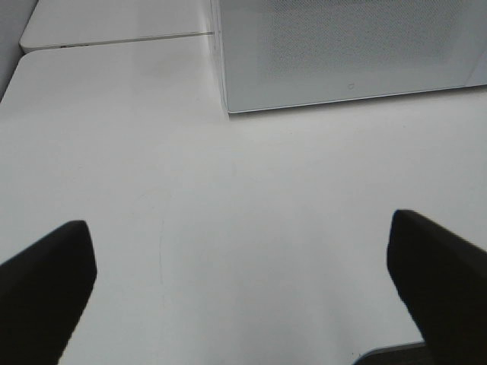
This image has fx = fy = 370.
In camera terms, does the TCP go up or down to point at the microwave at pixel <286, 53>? The gripper should go up.
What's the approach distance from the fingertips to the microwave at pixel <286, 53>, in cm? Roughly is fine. 39 centimeters.
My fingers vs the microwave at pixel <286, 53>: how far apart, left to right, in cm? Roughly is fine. My estimate is 6 centimeters right.
